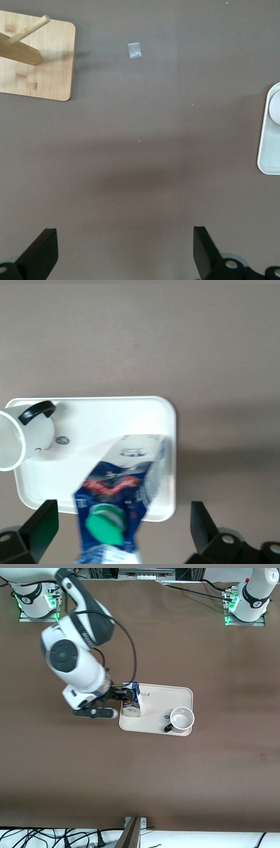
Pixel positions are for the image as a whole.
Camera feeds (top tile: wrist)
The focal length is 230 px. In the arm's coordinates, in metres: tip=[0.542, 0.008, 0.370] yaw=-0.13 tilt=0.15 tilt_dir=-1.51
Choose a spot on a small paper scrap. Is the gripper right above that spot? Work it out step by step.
Small paper scrap: at (135, 50)
Where the gripper would land: (132, 134)
Error right in the image ≈ 0.012 m
Error up in the image ≈ 0.180 m
Image right, in the arm's axes = (cos(yaw), sin(yaw)) = (cos(-0.13), sin(-0.13)) = (0.992, -0.130)
Image up, in the arm's axes = (-sin(yaw), cos(yaw)) = (0.130, 0.992)
Move = error right × image right + error up × image up = 0.012 × (0.992, -0.130) + 0.180 × (0.130, 0.992) = (0.035, 0.177) m
Target = tip + move = (0.542, 0.008) + (0.035, 0.177) = (0.577, 0.185) m
Length of the move = √(0.035² + 0.177²) = 0.180 m
Lined up (within 0.02 m)? 0.180 ≥ 0.02, so no
